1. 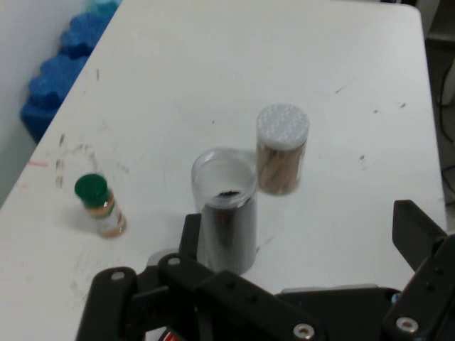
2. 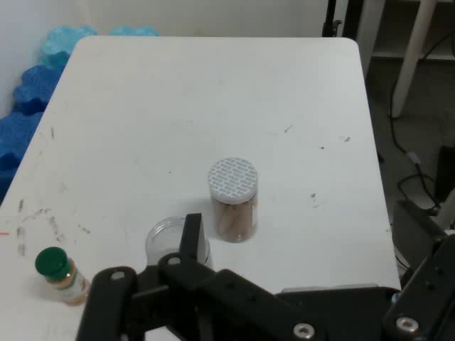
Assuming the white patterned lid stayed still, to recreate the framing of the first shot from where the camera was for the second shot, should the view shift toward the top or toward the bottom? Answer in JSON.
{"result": "toward the bottom"}

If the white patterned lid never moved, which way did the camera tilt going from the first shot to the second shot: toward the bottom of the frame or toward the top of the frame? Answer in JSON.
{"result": "toward the top of the frame"}

